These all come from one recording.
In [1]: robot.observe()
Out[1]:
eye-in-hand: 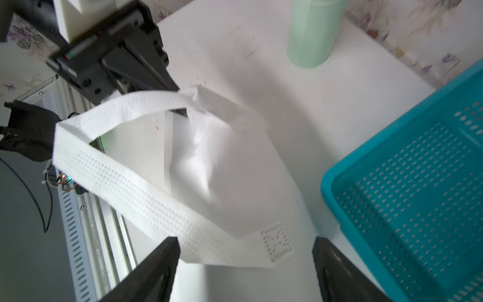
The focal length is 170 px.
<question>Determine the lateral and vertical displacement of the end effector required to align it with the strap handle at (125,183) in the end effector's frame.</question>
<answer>Left: 7.9 centimeters; up: 2.0 centimeters</answer>
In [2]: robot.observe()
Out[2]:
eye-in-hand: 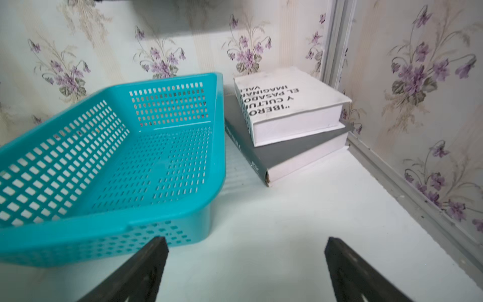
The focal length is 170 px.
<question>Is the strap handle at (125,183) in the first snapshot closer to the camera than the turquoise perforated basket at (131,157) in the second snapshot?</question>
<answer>Yes</answer>
